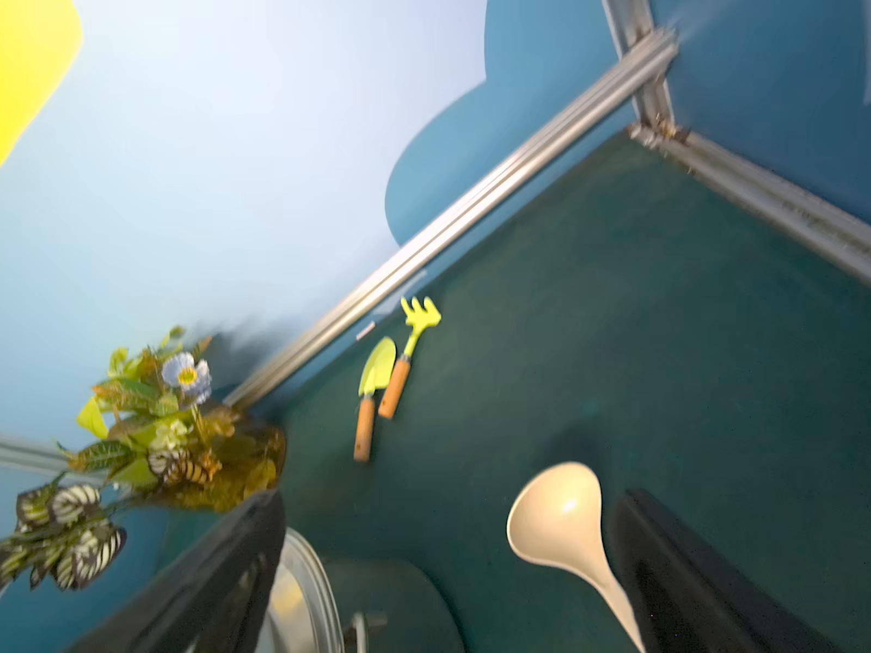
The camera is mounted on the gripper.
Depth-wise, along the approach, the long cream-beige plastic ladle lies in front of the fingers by 6 inches.
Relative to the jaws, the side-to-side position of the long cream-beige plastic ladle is 4 inches right.
